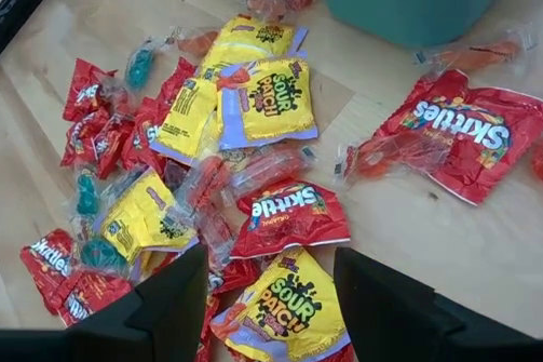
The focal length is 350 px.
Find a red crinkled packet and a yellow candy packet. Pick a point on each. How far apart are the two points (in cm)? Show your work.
Red crinkled packet: at (496, 119), depth: about 20.8 cm
Yellow candy packet: at (280, 325), depth: about 21.2 cm
Gap across the image: about 18.0 cm
Depth gap = 21.2 - 20.8 = 0.4 cm
Straight-line distance = sqrt(gap across the image^2 + depth gap^2) = sqrt(18.0^2 + 0.4^2) = 18.0 cm
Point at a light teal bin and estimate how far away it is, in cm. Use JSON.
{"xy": [417, 23], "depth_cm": 23.5}
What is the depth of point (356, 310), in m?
0.089
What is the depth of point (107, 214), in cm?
31.1
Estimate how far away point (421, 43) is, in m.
0.249
